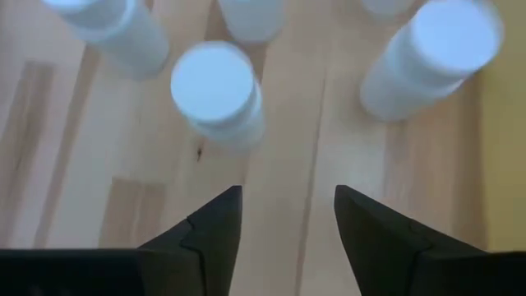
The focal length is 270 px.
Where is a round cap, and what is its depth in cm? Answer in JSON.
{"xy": [455, 28], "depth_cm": 11.0}
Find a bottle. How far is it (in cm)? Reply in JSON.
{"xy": [445, 45], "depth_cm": 10.8}
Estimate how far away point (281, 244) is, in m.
0.167
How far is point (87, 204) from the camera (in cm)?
17.7
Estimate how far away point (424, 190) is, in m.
0.168
